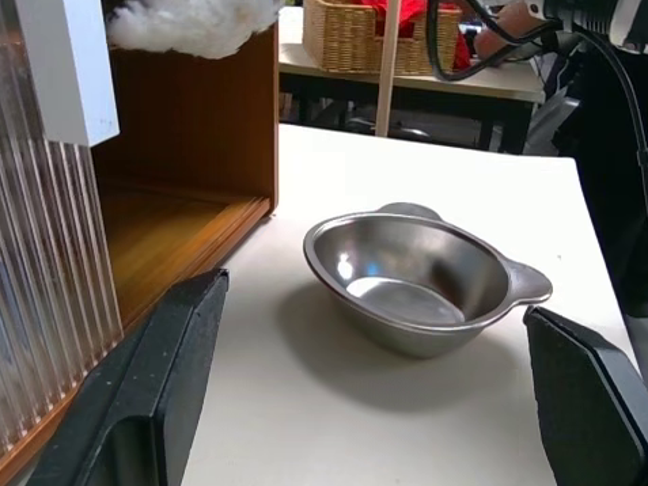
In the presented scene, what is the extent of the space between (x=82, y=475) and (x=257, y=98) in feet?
1.208

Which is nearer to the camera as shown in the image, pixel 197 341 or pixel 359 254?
pixel 197 341

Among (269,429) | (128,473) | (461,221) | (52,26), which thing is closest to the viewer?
(128,473)

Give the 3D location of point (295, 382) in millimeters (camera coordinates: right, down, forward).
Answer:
(-15, 76, 288)

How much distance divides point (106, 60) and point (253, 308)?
0.608ft

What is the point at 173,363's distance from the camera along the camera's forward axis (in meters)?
0.074

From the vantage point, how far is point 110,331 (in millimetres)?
262

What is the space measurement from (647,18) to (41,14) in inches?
10.12

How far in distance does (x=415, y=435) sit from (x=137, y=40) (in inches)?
9.06

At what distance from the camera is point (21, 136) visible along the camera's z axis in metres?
0.189

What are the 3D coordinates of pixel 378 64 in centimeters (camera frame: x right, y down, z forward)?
(10.4, -34.0, 102.2)

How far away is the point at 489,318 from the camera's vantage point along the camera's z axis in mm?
284

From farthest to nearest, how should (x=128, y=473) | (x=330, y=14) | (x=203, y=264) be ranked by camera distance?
(x=330, y=14), (x=203, y=264), (x=128, y=473)

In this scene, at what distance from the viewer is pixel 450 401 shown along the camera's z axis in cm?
28.0

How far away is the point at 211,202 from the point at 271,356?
0.555ft

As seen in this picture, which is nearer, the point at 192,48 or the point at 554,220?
the point at 192,48

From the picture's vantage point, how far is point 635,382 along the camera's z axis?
0.078 metres

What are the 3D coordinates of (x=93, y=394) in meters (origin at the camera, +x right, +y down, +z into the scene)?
(-0.030, 0.020, 0.070)

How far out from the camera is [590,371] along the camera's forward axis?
8.2 cm

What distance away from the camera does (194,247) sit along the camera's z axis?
358 mm

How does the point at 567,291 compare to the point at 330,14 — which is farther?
the point at 330,14

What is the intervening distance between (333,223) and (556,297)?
0.168m

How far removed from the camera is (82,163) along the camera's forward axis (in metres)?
0.219
